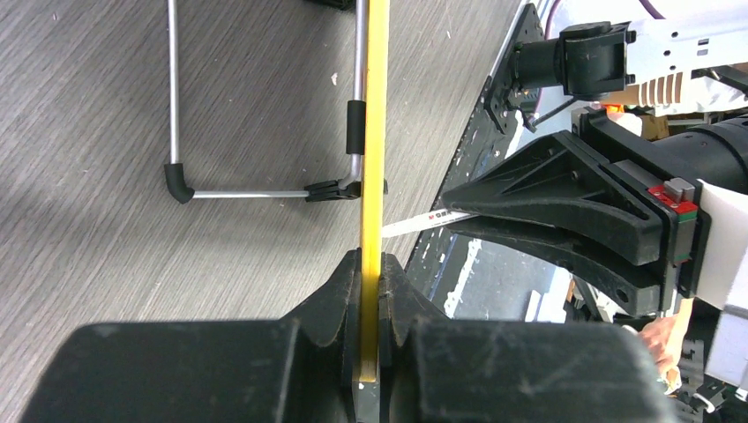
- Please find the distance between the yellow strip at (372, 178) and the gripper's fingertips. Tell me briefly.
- Measured from the fingertips, the yellow strip at (372, 178) is 4.8 cm away.
